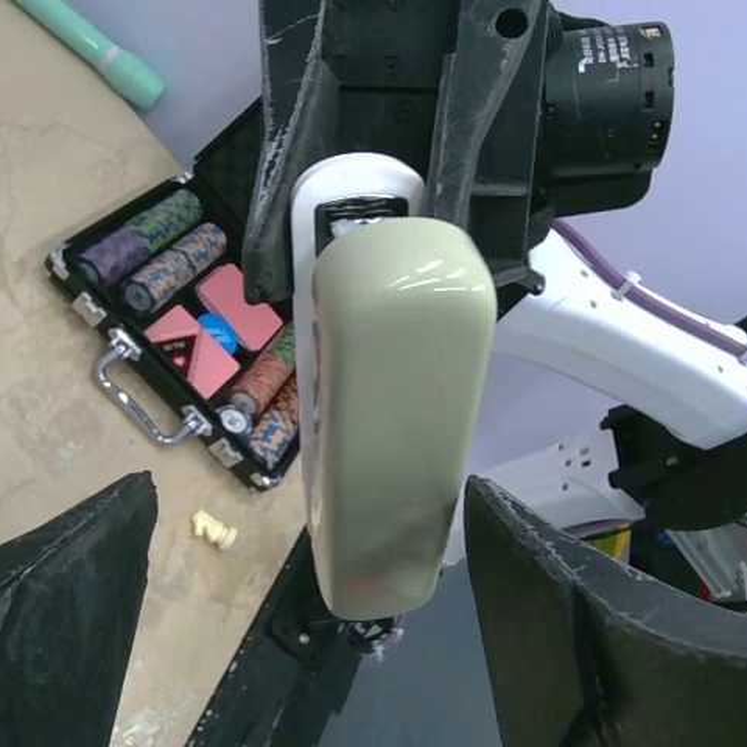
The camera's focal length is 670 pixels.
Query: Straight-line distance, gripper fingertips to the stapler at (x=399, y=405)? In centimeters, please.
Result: 4.8 centimeters.
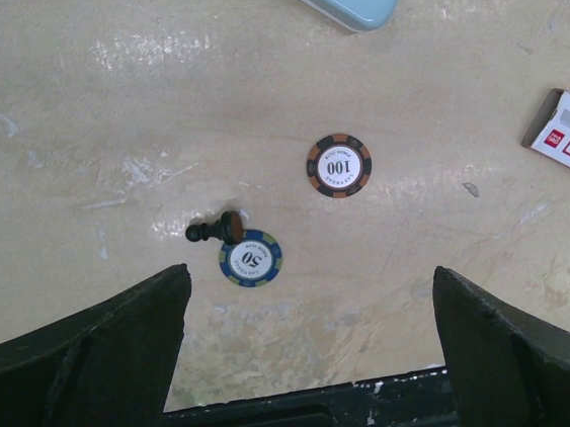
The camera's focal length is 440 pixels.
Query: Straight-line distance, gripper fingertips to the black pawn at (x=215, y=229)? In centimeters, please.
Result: 12.9 centimeters.
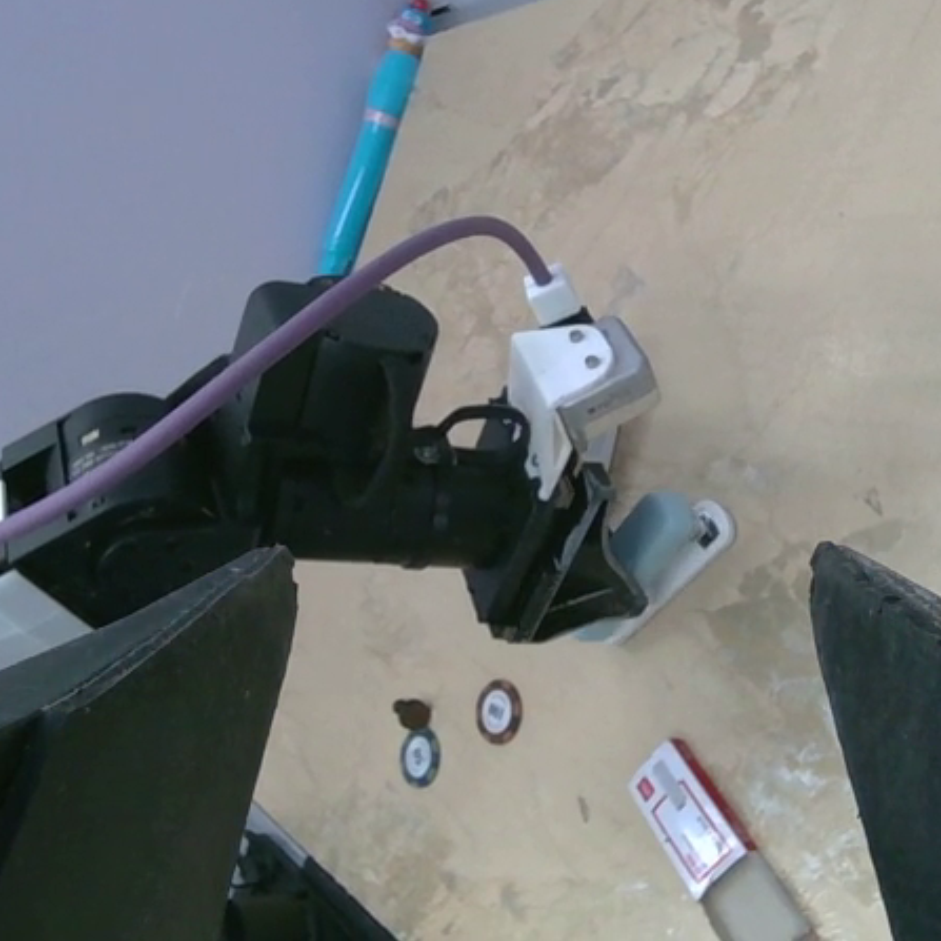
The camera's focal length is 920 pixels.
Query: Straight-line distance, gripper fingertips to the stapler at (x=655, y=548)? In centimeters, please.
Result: 32.1 centimeters.
